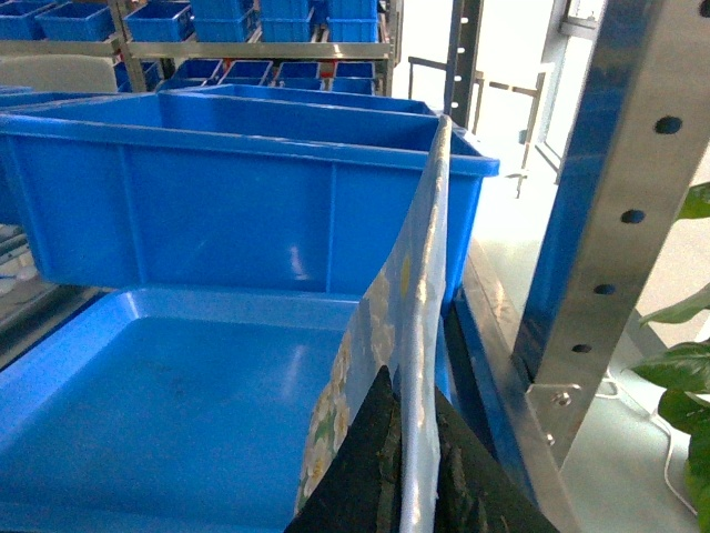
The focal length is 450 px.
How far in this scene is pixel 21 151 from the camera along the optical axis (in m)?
0.391

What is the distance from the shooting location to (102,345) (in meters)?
0.387

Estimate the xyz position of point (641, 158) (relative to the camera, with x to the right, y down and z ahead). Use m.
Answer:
(0.139, -0.061, 0.226)

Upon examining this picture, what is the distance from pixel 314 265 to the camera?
42.9cm

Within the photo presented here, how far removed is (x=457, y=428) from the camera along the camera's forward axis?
0.076m

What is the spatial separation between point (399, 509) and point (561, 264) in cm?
26.0

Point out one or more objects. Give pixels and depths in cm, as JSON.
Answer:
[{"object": "perforated steel upright post", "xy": [622, 221], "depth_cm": 24.7}]

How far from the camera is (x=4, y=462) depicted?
0.924 feet

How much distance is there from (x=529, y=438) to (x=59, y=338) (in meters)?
0.360

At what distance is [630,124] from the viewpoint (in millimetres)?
219

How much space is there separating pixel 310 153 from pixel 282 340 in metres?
0.170

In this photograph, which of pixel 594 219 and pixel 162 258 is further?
pixel 162 258

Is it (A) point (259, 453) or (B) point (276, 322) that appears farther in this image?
(B) point (276, 322)

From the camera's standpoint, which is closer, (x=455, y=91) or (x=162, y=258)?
(x=162, y=258)

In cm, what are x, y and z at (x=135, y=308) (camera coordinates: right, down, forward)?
(-22.3, 2.9, 43.0)

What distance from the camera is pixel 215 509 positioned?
0.266 metres

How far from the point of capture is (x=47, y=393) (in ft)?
1.074

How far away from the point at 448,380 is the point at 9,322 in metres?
0.391
